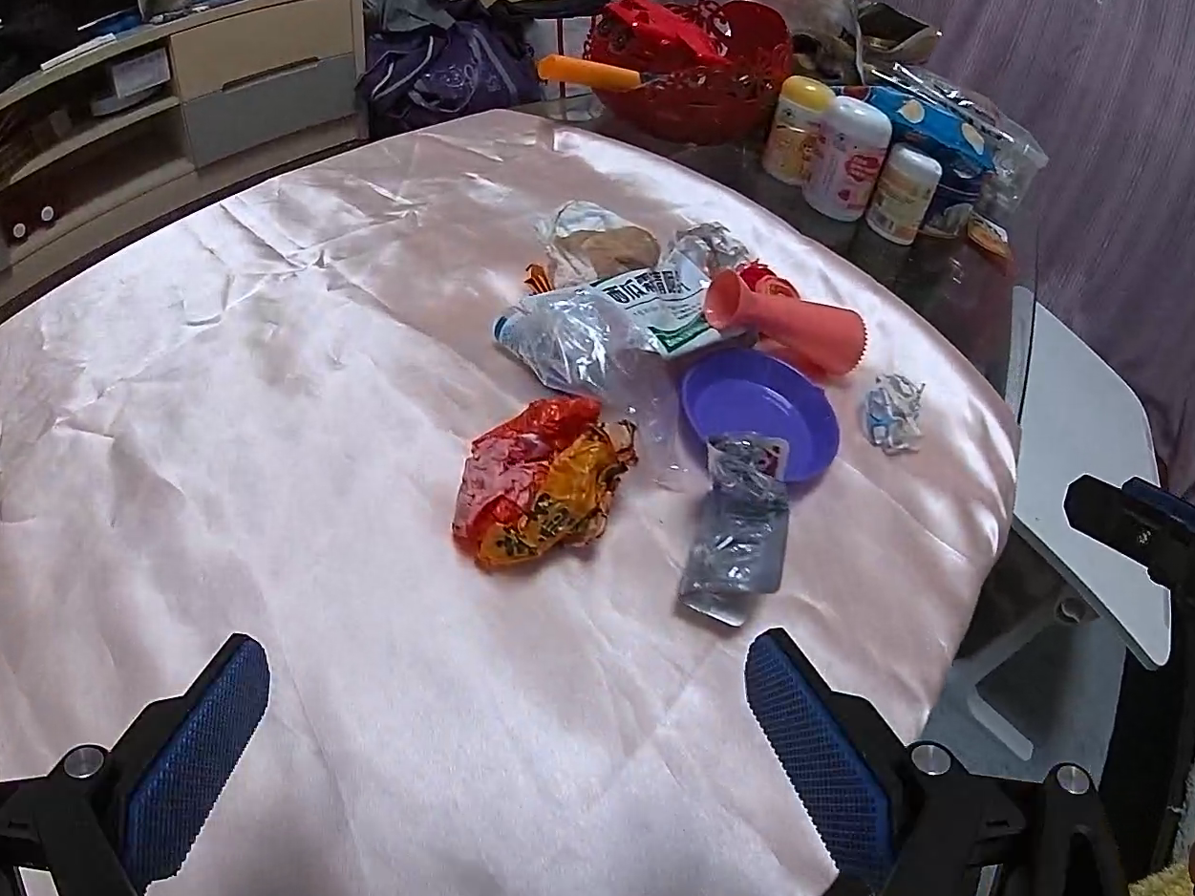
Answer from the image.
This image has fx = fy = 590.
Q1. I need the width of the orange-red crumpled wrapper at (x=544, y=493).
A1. 5.5 centimetres.

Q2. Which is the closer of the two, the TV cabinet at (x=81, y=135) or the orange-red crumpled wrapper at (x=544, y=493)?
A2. The orange-red crumpled wrapper.

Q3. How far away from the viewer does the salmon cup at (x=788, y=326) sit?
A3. 25.6 centimetres.

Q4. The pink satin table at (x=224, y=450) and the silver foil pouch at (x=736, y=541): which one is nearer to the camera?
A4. The silver foil pouch.

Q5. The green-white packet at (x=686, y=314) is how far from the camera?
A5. 25.8 centimetres.

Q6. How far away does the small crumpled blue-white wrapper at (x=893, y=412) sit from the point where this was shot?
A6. 25.3 centimetres.

